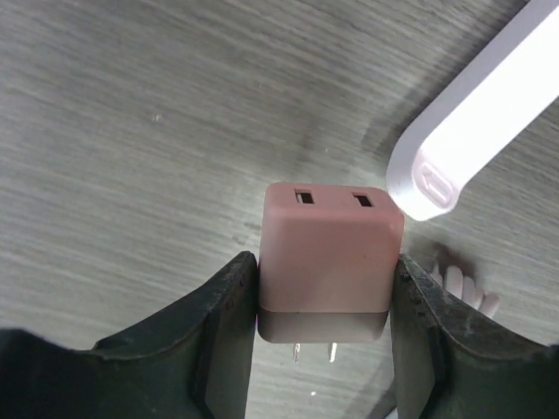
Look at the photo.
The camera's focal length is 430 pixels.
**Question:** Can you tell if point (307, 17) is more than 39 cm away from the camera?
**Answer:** nope

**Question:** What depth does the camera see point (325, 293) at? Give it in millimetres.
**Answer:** ~122 mm

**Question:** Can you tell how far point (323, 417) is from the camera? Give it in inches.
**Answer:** ~10.5 in

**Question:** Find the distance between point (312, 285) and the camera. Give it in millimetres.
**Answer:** ~121 mm

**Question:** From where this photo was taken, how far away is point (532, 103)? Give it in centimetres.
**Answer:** ~15.6 cm

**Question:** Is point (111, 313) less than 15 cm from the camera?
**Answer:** nope

